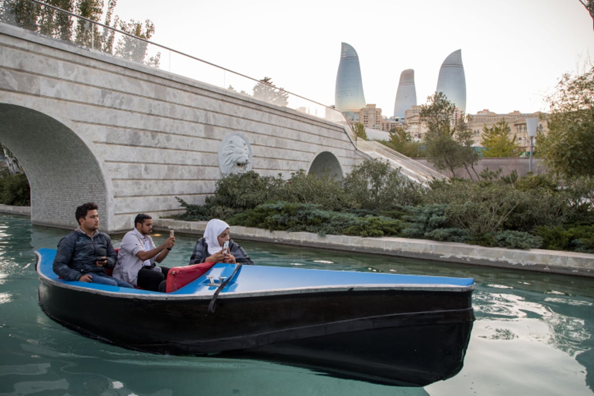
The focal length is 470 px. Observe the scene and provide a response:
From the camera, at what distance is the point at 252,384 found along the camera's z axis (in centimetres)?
429

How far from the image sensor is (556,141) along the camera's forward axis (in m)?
14.0

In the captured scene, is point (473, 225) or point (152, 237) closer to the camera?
point (473, 225)

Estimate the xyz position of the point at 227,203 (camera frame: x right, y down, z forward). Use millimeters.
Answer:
(-2335, 192, 15758)

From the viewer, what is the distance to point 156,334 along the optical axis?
473 cm

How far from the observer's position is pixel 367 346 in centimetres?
419

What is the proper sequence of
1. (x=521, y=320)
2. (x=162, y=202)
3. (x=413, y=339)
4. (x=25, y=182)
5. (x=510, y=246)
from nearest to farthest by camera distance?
(x=413, y=339) < (x=521, y=320) < (x=510, y=246) < (x=162, y=202) < (x=25, y=182)

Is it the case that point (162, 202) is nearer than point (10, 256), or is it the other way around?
point (10, 256)

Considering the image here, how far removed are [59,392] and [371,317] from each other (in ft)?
9.46

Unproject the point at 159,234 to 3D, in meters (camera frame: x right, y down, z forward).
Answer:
(-4.01, 1.06, 13.55)

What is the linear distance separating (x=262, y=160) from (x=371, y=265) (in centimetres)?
1238

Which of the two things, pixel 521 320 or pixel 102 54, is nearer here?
pixel 521 320

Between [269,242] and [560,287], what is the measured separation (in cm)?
688

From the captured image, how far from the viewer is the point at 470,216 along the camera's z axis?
1077cm

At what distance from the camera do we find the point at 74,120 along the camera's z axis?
12367mm

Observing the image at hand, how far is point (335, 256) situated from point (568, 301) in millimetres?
4823

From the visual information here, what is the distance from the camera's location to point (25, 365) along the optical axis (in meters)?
4.75

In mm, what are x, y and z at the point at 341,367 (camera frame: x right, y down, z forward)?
(414, 1566, 4305)

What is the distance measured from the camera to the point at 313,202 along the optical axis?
47.0 ft

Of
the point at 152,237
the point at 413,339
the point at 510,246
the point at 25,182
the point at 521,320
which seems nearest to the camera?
the point at 413,339

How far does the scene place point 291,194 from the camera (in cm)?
1471

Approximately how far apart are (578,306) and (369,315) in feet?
14.4

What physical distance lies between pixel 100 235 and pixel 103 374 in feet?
5.90
